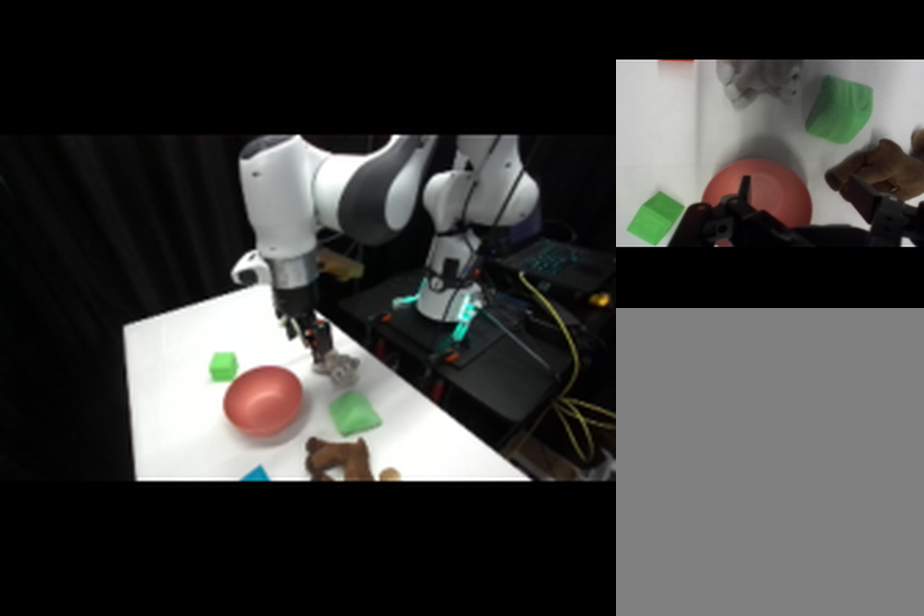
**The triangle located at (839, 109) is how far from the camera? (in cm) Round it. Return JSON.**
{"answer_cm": 26}

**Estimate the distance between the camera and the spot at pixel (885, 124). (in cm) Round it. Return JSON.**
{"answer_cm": 31}

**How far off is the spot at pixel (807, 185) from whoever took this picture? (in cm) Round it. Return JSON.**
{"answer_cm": 34}

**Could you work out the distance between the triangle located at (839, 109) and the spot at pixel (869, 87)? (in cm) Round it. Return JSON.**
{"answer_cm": 9}

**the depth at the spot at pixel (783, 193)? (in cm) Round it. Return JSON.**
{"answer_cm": 33}

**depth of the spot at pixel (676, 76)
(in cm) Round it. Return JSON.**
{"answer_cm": 30}

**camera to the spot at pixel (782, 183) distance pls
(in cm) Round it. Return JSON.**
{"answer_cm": 33}

